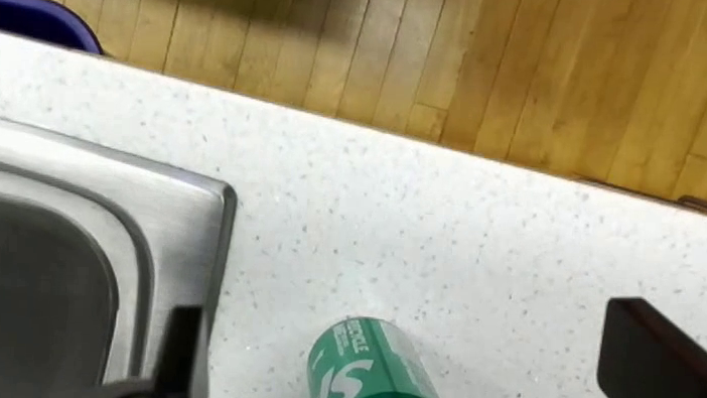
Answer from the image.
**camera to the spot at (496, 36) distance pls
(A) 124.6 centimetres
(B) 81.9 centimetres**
A

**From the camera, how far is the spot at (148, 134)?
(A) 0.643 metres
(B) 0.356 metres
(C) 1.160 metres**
B

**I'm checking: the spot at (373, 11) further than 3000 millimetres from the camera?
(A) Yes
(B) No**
B

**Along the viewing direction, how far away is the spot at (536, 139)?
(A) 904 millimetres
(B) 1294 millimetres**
B

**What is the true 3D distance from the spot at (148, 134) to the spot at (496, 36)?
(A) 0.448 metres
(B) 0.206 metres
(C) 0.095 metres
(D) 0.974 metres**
D

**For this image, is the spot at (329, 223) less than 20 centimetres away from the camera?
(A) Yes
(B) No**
B

